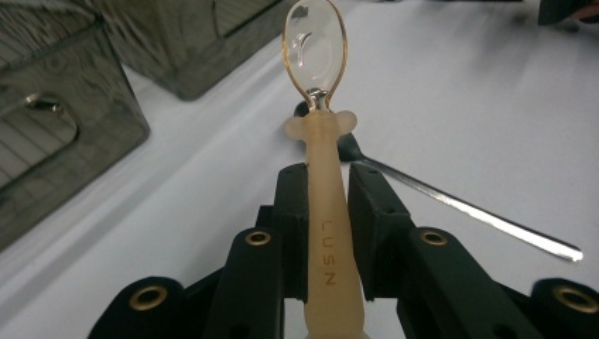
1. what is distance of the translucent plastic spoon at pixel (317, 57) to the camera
0.138 meters
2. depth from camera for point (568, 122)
0.237 meters
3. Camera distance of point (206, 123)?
0.205 meters
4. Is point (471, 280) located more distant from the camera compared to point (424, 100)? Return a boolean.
false
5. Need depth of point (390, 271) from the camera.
0.077 meters
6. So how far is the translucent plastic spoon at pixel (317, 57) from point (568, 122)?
0.225 meters
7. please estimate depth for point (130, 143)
0.183 meters
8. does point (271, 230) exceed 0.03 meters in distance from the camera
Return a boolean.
true
